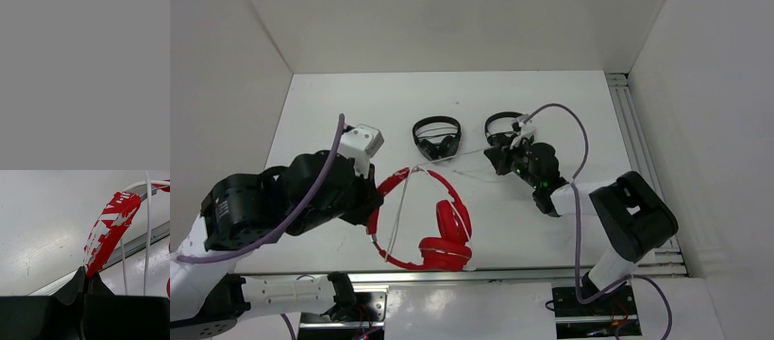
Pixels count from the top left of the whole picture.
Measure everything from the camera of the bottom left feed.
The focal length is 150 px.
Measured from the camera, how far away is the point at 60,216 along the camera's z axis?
0.465 m

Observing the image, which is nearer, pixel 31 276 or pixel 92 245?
pixel 92 245

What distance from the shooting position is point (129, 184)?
0.464 metres

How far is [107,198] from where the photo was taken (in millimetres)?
465

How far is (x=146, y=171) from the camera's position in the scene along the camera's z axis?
1.513 ft

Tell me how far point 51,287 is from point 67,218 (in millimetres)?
219

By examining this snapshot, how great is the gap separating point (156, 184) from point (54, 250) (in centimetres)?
39.2

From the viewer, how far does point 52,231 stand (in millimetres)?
467

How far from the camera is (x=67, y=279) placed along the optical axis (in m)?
0.481

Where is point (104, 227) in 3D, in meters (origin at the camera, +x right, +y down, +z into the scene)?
(0.014, -0.020, 0.105)

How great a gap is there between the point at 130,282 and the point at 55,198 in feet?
1.159

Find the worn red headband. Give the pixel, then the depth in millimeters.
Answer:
(108, 233), 103 millimeters

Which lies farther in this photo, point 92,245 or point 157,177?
point 157,177

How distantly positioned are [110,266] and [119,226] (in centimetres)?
38.2

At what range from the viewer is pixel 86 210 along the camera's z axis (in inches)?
18.35

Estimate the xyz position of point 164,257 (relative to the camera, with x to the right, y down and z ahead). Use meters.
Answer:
(0.260, 0.010, 0.475)

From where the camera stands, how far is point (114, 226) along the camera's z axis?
10.2 cm
